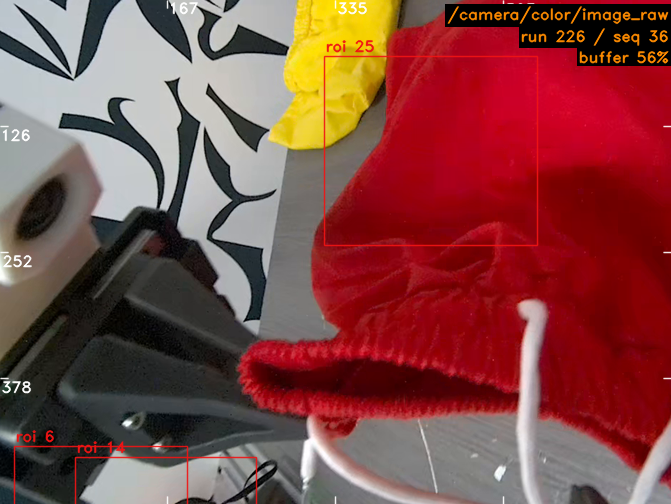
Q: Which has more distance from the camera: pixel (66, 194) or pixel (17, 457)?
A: pixel (17, 457)
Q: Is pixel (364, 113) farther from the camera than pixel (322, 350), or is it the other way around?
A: pixel (364, 113)
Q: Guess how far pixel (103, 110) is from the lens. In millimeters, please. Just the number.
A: 735
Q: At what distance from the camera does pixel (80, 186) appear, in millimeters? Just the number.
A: 152
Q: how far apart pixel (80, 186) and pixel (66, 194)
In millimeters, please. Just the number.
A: 4
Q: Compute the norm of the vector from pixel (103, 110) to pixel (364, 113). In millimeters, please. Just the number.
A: 384
